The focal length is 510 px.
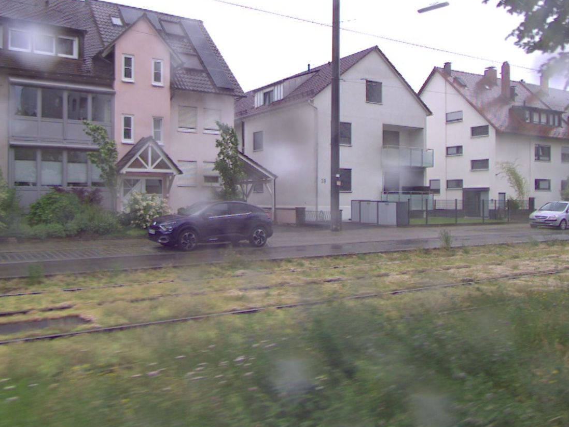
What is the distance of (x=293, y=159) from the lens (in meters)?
32.6

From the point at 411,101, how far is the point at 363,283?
29.1 metres

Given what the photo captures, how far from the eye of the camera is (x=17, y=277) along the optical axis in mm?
8892

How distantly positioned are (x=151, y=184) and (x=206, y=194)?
9.53 ft

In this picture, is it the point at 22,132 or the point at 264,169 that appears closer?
the point at 22,132

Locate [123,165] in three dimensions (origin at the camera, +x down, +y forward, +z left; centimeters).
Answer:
(-203, 2211, 720)

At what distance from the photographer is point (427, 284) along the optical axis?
9.10 meters

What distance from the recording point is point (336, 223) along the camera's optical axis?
2506 centimetres

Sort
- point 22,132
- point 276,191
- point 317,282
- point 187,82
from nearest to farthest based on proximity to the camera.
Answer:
point 317,282, point 22,132, point 187,82, point 276,191

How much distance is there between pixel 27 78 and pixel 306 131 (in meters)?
16.4

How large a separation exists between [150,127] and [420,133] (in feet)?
67.3

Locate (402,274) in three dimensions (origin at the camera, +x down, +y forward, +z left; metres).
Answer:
(1.11, 10.04, -2.21)

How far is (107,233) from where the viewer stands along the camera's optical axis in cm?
1867

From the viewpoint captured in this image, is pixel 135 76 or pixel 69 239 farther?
pixel 135 76

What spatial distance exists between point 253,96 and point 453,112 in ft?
56.7

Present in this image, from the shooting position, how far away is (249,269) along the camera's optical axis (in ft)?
35.1

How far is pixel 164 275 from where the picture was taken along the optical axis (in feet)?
31.8

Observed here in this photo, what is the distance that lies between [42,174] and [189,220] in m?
9.43

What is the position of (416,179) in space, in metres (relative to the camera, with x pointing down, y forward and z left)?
(-2.31, 37.05, -9.20)

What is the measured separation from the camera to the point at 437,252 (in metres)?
14.2

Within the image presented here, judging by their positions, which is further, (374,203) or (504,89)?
(504,89)

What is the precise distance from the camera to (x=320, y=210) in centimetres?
3148

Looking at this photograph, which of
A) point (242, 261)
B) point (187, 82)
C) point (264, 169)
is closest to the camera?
point (242, 261)
